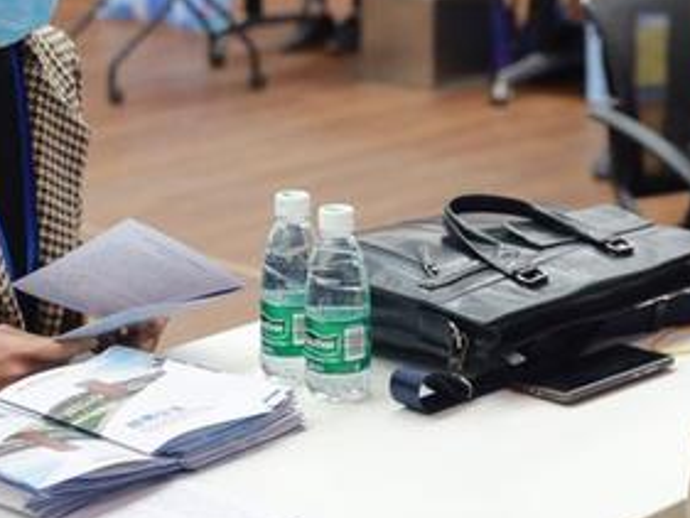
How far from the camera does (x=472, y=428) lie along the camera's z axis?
2178 millimetres

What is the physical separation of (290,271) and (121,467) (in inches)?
17.1

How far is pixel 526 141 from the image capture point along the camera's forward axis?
667 cm

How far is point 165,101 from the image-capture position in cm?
735

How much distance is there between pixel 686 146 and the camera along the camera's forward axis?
156 inches

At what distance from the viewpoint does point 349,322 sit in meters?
2.23

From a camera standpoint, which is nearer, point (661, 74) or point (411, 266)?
point (411, 266)

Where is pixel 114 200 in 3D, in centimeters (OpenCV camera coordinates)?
(-67, -17, 598)

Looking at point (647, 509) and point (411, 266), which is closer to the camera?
point (647, 509)

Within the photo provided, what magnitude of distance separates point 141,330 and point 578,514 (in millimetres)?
710

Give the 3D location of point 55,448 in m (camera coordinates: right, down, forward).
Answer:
(-0.28, 0.18, 2.02)

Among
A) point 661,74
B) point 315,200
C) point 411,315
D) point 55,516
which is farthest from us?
point 315,200

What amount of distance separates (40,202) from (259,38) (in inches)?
237

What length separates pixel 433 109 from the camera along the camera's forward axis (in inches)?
282

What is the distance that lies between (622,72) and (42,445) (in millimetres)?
2073

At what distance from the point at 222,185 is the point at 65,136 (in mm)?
3510

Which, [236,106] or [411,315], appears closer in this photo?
[411,315]

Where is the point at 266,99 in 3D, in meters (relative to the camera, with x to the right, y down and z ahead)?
(-0.28, -0.57, 7.37)

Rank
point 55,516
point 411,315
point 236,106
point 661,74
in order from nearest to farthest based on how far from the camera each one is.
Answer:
point 55,516 < point 411,315 < point 661,74 < point 236,106

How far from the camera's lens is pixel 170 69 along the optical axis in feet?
26.0

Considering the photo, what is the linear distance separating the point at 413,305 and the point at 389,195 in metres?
3.66

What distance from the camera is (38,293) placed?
2.28m

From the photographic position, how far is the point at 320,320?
2245mm
